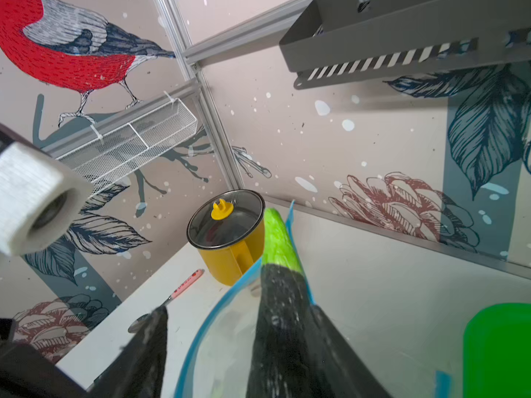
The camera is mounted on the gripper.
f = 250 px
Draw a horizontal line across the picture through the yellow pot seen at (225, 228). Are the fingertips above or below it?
Below.
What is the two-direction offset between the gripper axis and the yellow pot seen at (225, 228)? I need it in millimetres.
Left by 25 mm, down by 207 mm.
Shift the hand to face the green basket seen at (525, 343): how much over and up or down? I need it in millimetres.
Right by 295 mm, down by 168 mm.
